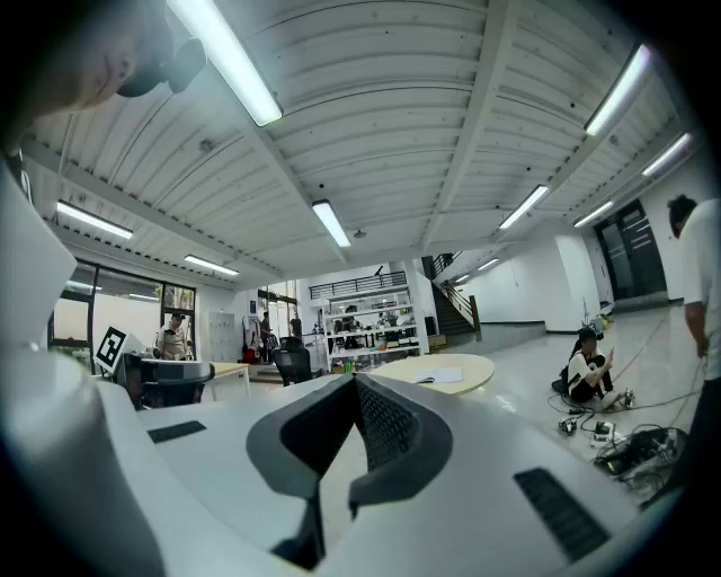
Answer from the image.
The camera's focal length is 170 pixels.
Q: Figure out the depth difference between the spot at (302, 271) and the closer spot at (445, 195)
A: Approx. 2.4 m.
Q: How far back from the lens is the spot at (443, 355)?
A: Approx. 1.6 m.
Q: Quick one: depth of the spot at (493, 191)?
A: Approx. 2.1 m.
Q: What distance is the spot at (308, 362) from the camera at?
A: Approx. 1.7 m.
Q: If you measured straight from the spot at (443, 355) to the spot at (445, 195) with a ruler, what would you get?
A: Approx. 2.1 m.
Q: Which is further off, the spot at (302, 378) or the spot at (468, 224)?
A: The spot at (468, 224).
